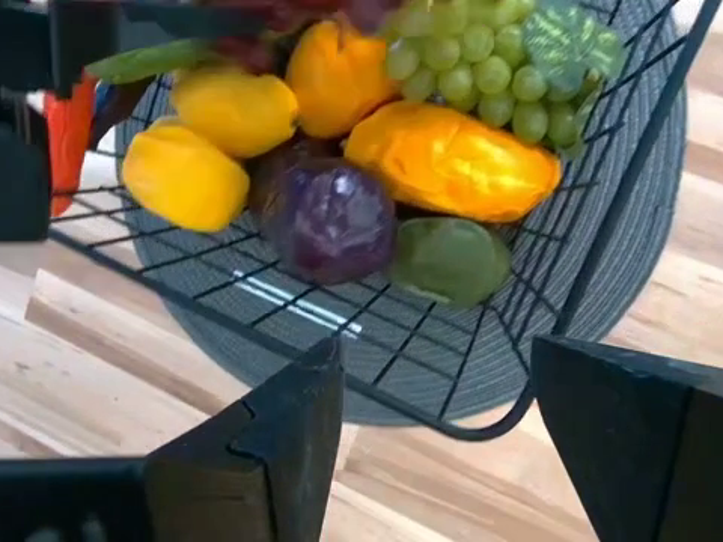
[request] What is the distance between the camera and the dull green fruit at (449, 259), in mm? Just the number.
[reply] 258
[request] What's the camera's distance to the point at (714, 285), in mm? Just the number.
[reply] 266
[request] Of the point at (547, 131) and the point at (192, 324), which lies nearer to the camera?
[reply] point at (547, 131)
